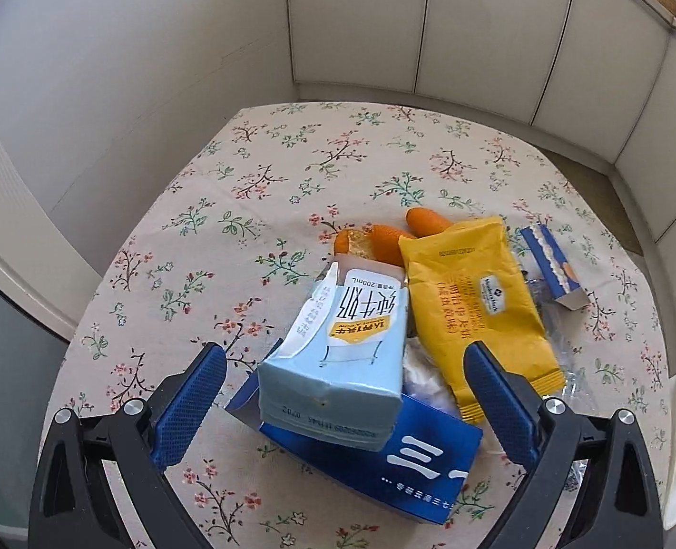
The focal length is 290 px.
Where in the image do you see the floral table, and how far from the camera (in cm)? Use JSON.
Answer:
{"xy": [298, 177], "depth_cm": 27.3}

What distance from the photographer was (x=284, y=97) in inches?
31.40

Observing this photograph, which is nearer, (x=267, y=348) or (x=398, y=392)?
(x=398, y=392)

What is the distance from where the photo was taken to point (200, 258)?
9.00 inches

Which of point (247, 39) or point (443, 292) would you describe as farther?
point (247, 39)

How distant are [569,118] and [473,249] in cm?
93.0

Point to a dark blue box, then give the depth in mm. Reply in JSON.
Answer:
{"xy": [394, 467], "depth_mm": 116}

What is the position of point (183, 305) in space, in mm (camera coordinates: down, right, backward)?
(25, -121, -207)

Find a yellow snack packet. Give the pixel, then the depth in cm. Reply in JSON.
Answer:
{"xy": [475, 306], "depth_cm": 15.9}

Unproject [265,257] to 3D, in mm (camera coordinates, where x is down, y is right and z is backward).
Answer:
(-14, -58, -229)

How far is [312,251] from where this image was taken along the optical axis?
231 millimetres

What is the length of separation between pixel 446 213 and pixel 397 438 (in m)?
0.190

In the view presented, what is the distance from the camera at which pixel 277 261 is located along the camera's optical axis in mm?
228

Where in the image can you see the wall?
(108, 73)

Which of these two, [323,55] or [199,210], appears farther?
[323,55]

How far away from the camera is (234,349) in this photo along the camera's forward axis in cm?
19.0

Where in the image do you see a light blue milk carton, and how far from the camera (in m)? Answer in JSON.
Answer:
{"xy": [341, 358], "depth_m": 0.104}

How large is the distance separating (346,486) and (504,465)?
0.112m

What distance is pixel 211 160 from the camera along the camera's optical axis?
30.7 cm

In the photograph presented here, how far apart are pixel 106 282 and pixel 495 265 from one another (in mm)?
322

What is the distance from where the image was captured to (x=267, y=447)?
155mm

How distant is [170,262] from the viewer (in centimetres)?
22.8

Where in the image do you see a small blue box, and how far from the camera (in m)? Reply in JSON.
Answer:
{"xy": [553, 263], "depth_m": 0.158}
